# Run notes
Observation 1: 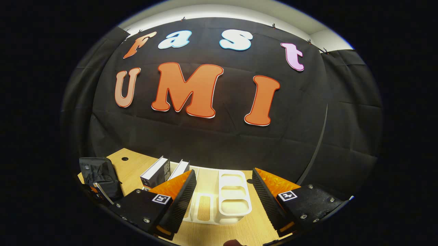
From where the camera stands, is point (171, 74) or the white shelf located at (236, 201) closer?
white shelf located at (236, 201)
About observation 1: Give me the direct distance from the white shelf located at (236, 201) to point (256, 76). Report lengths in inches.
23.7
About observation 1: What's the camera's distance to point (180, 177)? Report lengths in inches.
4.6
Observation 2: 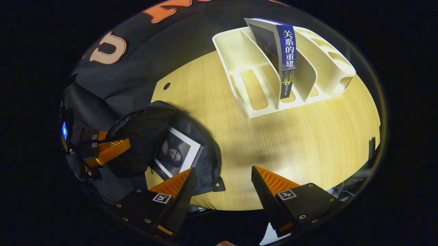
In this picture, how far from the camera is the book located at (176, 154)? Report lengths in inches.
11.7
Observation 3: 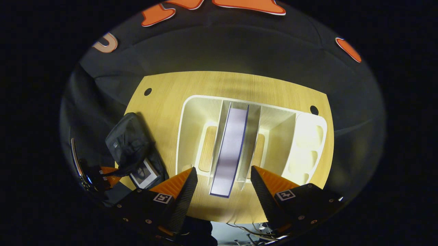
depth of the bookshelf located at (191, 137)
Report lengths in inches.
12.0
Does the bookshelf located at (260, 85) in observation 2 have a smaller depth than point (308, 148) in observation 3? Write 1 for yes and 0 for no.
0
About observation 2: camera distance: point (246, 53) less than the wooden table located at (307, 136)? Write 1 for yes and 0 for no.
0
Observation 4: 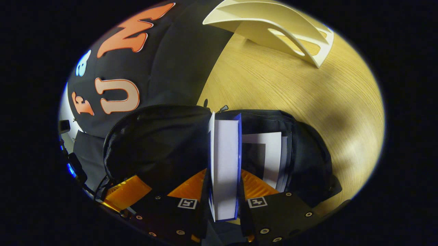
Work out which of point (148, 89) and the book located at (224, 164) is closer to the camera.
book located at (224, 164)
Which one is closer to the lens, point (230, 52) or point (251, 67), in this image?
point (251, 67)
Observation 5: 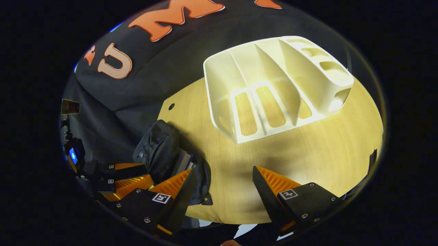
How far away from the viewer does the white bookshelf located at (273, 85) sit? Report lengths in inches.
12.0
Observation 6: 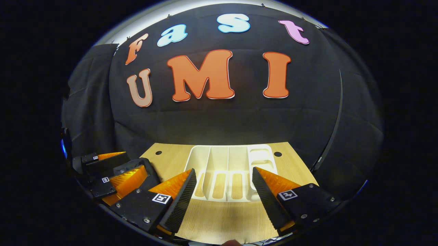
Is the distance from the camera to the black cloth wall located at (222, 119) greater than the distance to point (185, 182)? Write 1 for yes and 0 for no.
1
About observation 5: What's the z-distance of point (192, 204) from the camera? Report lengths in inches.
9.2
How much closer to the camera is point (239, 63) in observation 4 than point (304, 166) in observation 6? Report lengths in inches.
4.6
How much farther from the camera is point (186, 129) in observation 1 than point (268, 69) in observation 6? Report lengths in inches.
5.1
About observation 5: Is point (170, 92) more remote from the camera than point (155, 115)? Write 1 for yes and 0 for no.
0
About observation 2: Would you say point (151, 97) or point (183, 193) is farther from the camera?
point (151, 97)
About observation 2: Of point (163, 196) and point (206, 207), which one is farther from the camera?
point (206, 207)
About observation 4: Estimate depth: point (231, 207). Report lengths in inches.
4.0
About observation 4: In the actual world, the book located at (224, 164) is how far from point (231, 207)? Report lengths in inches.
2.7
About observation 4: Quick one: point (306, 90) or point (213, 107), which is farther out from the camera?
point (213, 107)
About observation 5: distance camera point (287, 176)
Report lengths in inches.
7.1
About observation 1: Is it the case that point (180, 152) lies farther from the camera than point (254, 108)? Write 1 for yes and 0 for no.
1
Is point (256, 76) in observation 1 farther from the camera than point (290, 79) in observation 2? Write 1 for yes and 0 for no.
1
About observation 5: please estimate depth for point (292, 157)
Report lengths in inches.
7.7
